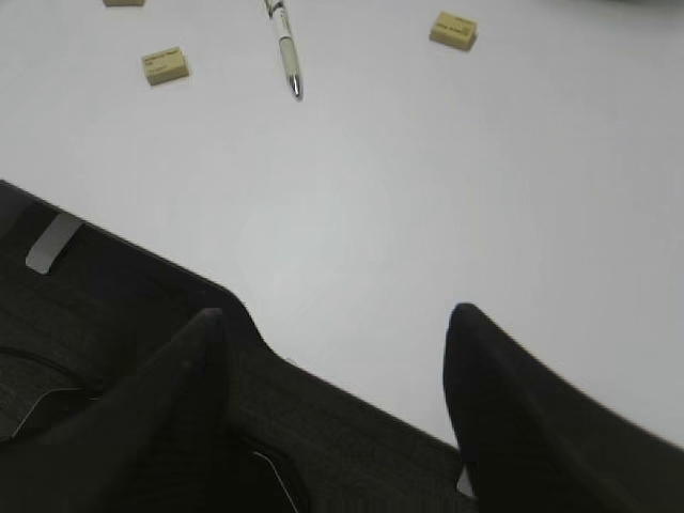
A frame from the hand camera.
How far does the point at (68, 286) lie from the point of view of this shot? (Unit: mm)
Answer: Approx. 1138mm.
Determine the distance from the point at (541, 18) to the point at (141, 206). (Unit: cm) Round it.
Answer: Approx. 35cm.
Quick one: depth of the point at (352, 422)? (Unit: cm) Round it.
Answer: Approx. 102cm.
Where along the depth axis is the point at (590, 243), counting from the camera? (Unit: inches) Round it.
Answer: Approx. 14in.
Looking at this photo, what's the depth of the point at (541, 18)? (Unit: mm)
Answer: Approx. 432mm.
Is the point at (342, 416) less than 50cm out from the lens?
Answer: No.
